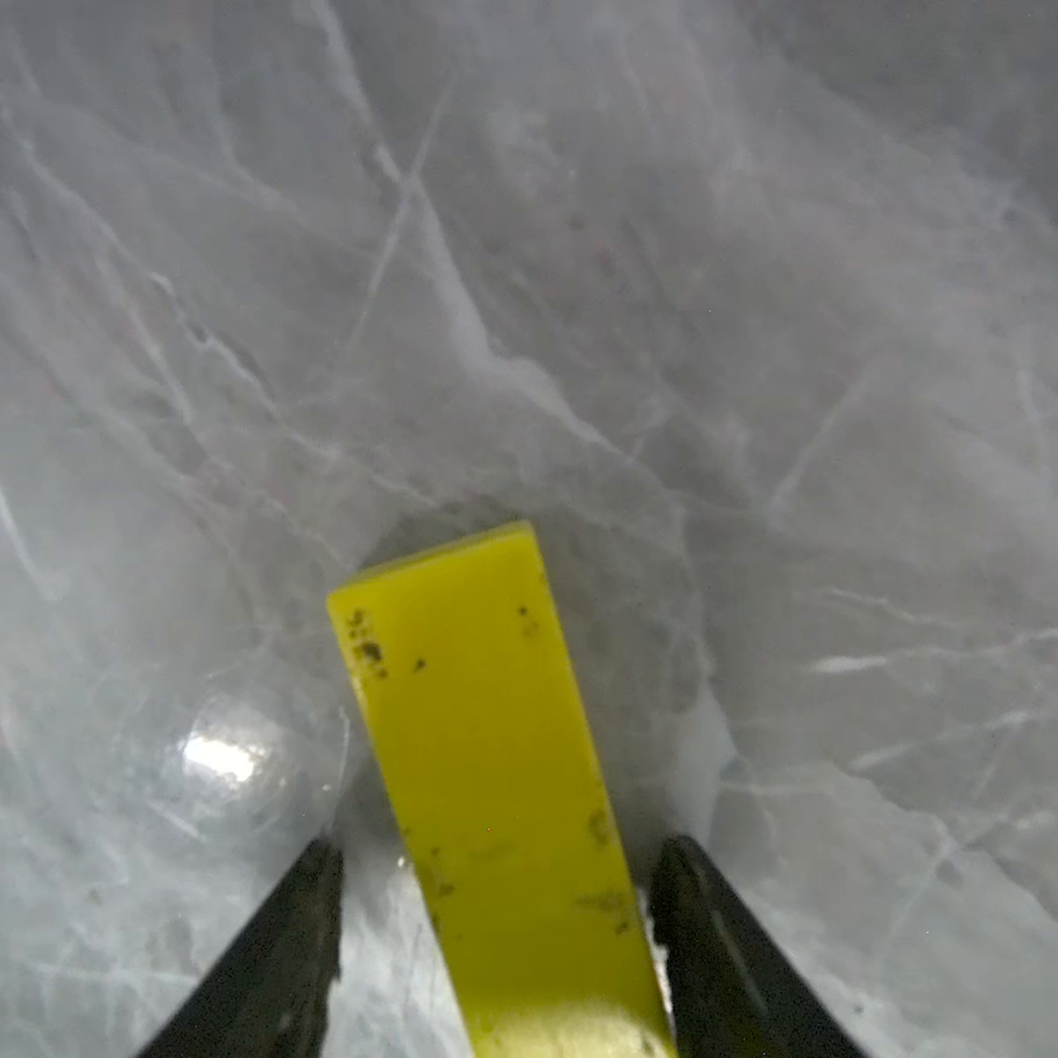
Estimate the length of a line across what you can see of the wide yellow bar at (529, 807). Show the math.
Physical size ≈ 2.7 cm
Endpoints: (405, 842), (603, 787)
Size in pixels = sqrt((603 - 405)^2 + (842 - 787)^2) = 205 px
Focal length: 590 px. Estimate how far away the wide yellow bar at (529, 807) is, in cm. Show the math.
Distance from the camera = focal length * physical size / size in pixels = 590 * 2.7 / 205 = 7.8 cm
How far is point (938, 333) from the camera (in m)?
0.082
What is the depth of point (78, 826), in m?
0.094
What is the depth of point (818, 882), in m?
0.094
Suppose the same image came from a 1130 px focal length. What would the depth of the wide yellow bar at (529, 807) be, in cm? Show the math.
Distance from the camera = focal length * physical size / size in pixels = 1130 * 2.7 / 205 = 14.9 cm
